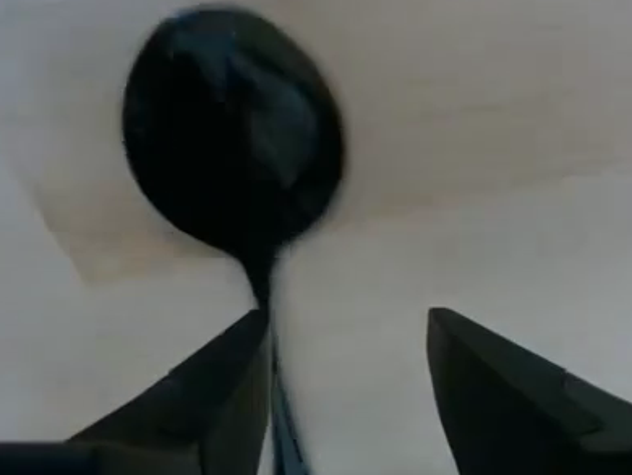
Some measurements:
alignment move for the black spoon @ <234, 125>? Left by 2.4 centimeters / up by 4.2 centimeters
